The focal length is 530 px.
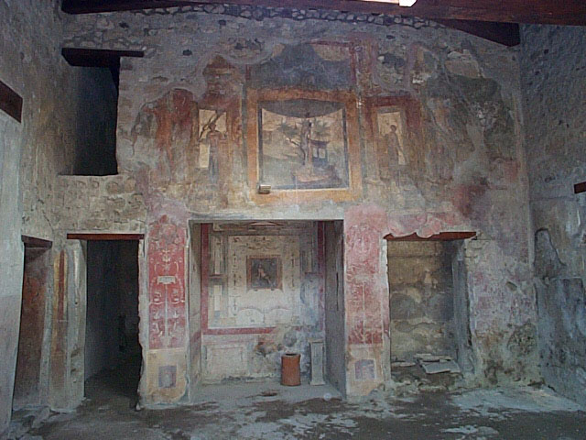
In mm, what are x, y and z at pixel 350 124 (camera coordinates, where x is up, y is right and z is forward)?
(1276, 763, 7000)

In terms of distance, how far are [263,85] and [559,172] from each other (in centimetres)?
395

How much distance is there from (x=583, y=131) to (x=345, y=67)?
304 cm

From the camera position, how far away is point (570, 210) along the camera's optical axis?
645cm

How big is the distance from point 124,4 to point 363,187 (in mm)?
3898

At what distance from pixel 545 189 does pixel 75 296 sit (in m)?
6.17

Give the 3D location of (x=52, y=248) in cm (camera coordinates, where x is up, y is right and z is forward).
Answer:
(-35, -288, 629)

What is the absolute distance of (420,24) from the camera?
730 centimetres

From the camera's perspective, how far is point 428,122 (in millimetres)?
7133

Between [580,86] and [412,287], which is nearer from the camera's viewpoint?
[580,86]

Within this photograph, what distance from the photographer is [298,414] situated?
608 cm

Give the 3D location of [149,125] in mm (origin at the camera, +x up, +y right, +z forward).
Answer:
(1215, -1837, 6730)

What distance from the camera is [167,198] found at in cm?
664

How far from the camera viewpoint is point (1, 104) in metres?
4.91

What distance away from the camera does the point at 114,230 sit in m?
6.54

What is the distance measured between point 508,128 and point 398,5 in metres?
3.63

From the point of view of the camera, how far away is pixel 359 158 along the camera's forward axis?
693cm

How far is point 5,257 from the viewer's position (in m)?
5.02

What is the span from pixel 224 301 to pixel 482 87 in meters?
4.89

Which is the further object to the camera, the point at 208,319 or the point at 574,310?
the point at 208,319

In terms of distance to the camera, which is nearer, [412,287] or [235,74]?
[235,74]
